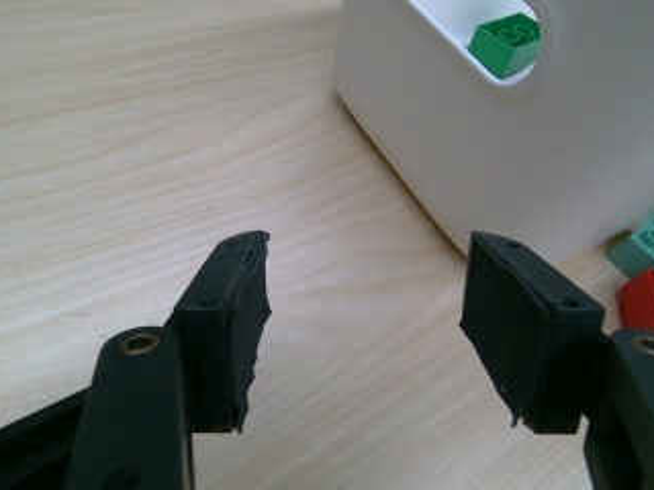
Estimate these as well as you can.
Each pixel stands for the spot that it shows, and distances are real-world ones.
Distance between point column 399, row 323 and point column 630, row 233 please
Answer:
Roughly 14.3 centimetres.
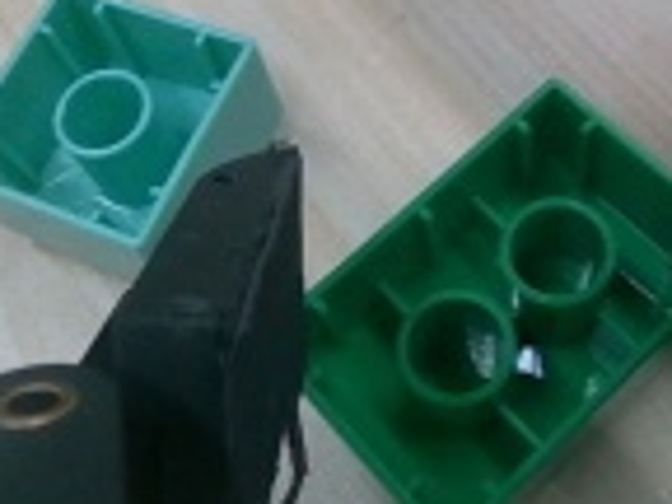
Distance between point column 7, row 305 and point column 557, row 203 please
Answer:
Roughly 8.3 centimetres.
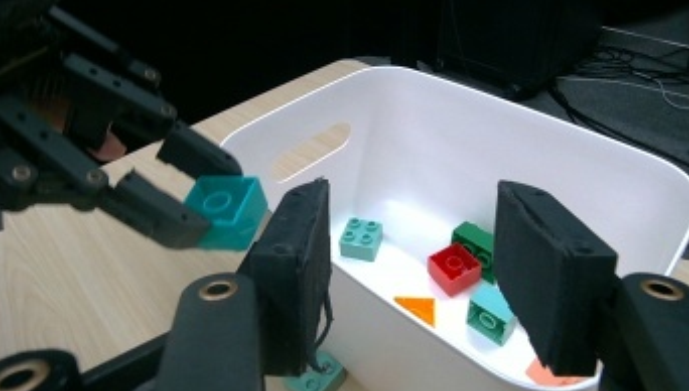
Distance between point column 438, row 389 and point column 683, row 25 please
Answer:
Roughly 250.2 centimetres.
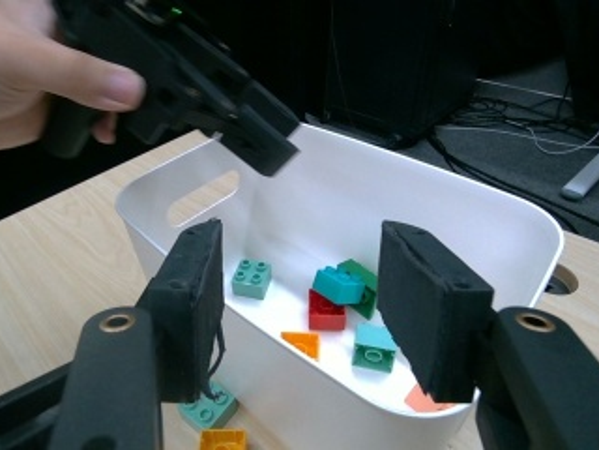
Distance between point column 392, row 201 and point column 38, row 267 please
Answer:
Roughly 38.7 centimetres.
